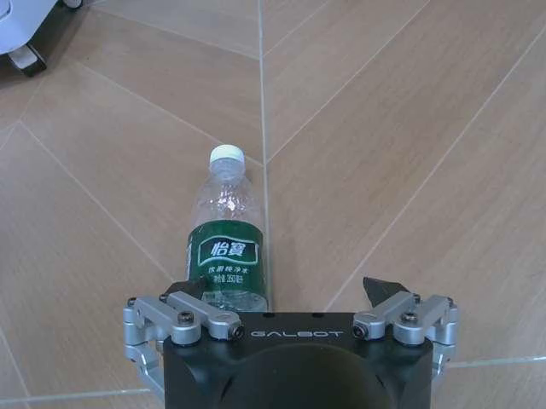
Which lies at a shorter distance from the camera: the bottle at [226, 234] or the wooden floor at [392, 145]?
bottle

Give the depth of pixel [118, 192] relative to the camera. Measure in centimetres. Just the number.
38.1

distance the wooden floor at [392, 145] and the bottle at [226, 234]
Measure in centimetres. Just the number.
19.3

How far into the scene is pixel [171, 34], counting from the camera? Measure in centimetres. Just the number.
57.4

Say which is more distant from the camera: pixel [373, 248] or pixel [339, 37].
pixel [339, 37]

How far away from the viewer does pixel [310, 262] sit? Measure in centimetres. Just the number.
27.7

